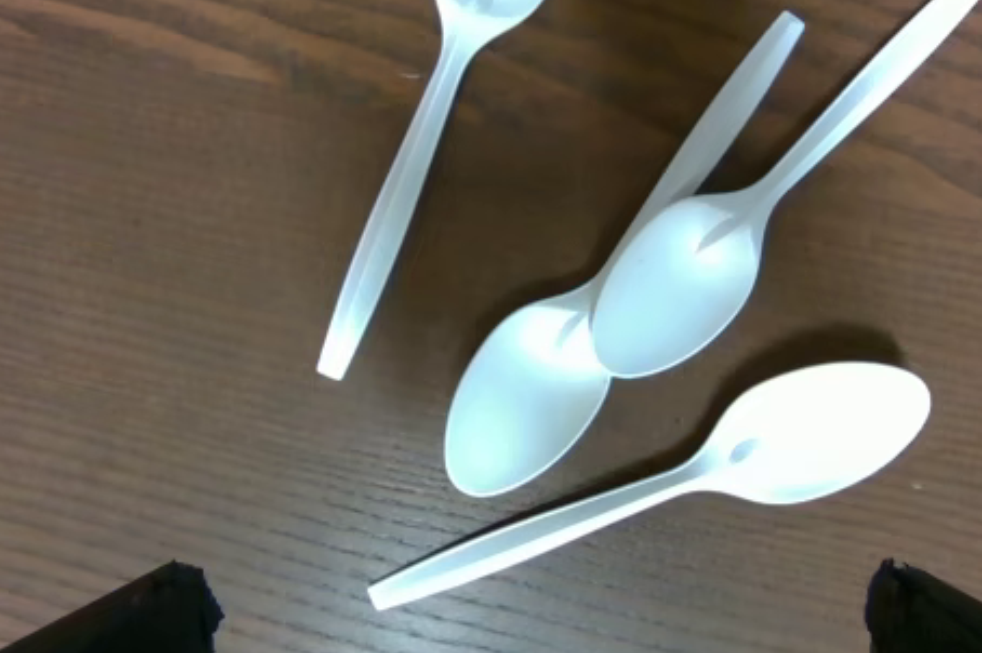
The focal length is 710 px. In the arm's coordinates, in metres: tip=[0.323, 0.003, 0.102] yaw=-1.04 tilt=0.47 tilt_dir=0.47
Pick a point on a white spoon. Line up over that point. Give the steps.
White spoon: at (818, 427)
Where the gripper would land: (518, 484)
Error right in the picture ≈ 0.084 m
Error up in the picture ≈ 0.017 m
Picture right, in the arm's axes = (cos(yaw), sin(yaw)) = (cos(-1.04), sin(-1.04)) = (0.506, -0.862)
Picture up, in the arm's axes = (-sin(yaw), cos(yaw)) = (0.862, 0.506)
Move = error right · picture right + error up · picture up = 0.084 · (0.506, -0.862) + 0.017 · (0.862, 0.506) = (0.057, -0.064) m
New position = tip + move = (0.323, 0.003) + (0.057, -0.064) = (0.380, -0.061) m
Distance to move = √(0.057² + (-0.064)²) = 0.086 m
Lined up before moving (within 0.02 m)? 0.086 ≥ 0.02, so no
